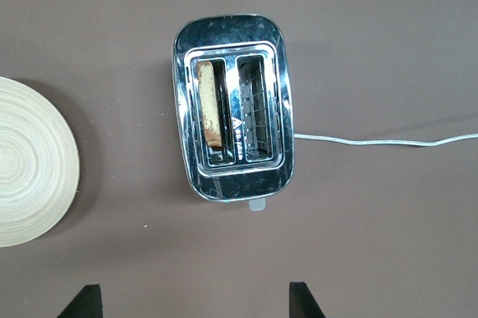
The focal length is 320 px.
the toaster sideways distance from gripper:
right 35 millimeters
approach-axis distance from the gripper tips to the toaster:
274 millimeters
